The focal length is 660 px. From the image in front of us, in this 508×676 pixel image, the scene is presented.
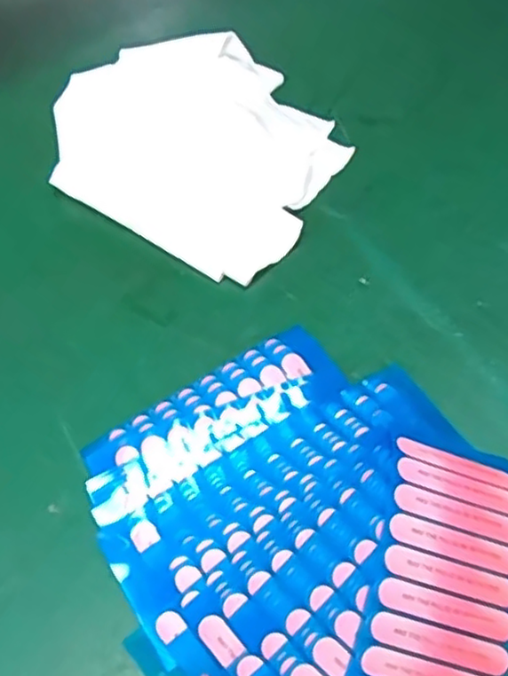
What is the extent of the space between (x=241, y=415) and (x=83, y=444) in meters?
0.073

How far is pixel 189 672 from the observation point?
9.21 inches

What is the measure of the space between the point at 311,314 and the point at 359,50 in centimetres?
20.8

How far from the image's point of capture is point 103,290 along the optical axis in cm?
33.6

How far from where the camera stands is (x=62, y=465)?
0.287m

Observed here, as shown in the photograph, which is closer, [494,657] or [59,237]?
[494,657]

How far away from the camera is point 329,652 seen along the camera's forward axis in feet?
0.735

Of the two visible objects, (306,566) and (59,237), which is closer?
(306,566)

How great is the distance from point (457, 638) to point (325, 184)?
0.239m

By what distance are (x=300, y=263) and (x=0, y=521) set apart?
0.188 meters

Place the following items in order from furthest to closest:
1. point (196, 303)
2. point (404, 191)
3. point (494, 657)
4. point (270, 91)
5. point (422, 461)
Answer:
point (270, 91) > point (404, 191) > point (196, 303) > point (422, 461) > point (494, 657)

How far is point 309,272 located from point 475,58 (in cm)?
20.4

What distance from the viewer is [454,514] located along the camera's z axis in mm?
246

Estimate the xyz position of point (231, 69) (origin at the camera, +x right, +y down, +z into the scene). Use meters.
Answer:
(-0.014, -0.161, 0.409)

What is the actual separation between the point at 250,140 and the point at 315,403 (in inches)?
6.89

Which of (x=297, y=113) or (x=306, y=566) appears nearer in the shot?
(x=306, y=566)

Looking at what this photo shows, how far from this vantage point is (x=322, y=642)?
225 mm

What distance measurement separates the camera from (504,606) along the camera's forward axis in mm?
233

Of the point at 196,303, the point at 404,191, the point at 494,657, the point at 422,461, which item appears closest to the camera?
the point at 494,657

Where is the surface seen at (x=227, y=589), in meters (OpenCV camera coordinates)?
(-0.010, 0.094, 0.238)

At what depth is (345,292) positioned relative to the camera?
33.3 cm

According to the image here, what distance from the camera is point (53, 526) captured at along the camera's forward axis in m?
0.272

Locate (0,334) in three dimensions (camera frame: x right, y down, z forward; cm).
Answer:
(-12.4, -0.1, 32.3)
